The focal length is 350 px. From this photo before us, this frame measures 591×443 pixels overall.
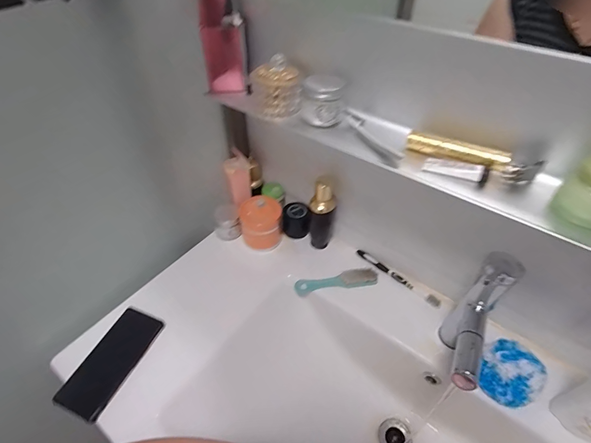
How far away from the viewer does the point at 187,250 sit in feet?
2.385

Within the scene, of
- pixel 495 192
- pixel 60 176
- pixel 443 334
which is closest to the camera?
pixel 495 192

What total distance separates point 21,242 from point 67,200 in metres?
0.098

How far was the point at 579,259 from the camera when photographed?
51.4 cm

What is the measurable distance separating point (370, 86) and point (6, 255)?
2.063ft

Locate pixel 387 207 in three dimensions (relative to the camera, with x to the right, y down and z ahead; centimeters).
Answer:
(18.3, -2.9, 69.0)

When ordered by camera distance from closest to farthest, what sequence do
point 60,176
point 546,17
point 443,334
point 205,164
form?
point 60,176
point 443,334
point 205,164
point 546,17

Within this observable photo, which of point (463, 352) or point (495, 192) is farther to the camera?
point (463, 352)

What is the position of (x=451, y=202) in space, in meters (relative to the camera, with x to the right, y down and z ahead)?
(0.291, -0.036, 0.647)

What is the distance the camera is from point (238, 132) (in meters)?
0.693

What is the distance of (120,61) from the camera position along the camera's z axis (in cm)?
41.6

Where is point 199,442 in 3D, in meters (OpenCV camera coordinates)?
(-0.100, 0.229, 0.358)

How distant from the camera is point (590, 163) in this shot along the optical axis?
342 millimetres

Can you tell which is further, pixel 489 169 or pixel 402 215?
pixel 402 215

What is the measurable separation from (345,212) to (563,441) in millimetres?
516

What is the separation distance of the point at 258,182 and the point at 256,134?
0.114 metres

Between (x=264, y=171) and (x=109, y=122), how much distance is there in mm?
343

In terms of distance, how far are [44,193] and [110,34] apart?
10.56 inches

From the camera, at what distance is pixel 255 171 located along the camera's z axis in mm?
756

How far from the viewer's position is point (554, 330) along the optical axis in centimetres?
54.9

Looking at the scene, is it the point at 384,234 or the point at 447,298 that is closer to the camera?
the point at 447,298

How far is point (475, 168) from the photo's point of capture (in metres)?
0.398

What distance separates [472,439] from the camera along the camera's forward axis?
0.565 metres
